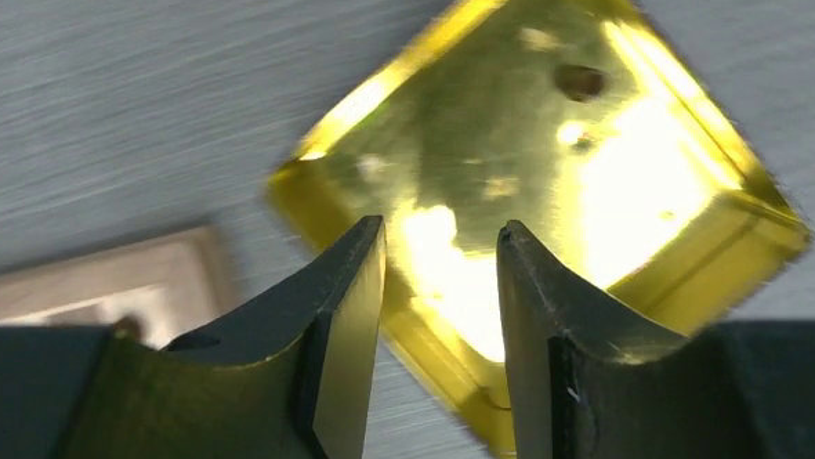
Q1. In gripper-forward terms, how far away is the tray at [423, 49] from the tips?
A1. approx. 132 millimetres

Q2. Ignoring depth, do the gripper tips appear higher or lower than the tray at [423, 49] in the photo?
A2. lower

